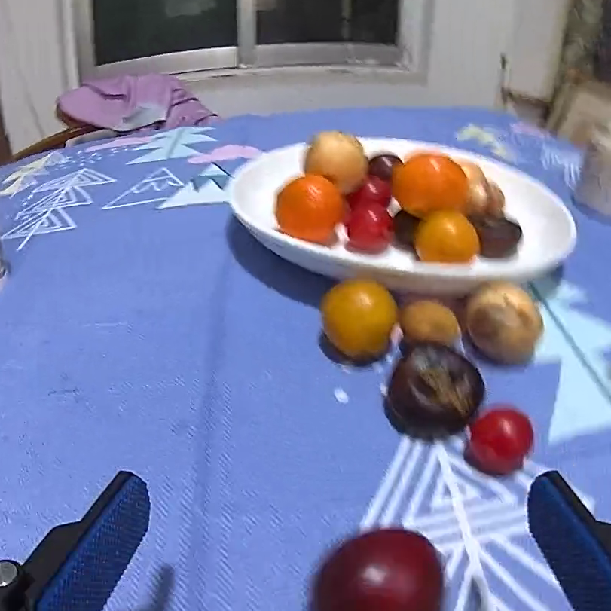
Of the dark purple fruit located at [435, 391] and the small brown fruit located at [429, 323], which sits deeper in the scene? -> the small brown fruit
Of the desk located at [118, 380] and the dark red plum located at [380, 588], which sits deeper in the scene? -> the desk
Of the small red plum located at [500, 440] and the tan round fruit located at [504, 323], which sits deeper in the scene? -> the tan round fruit
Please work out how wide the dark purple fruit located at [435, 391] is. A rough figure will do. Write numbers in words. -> four centimetres
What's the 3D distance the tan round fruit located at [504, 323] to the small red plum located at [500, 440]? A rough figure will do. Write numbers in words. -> seven centimetres
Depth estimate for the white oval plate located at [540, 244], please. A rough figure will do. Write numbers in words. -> thirty-two centimetres
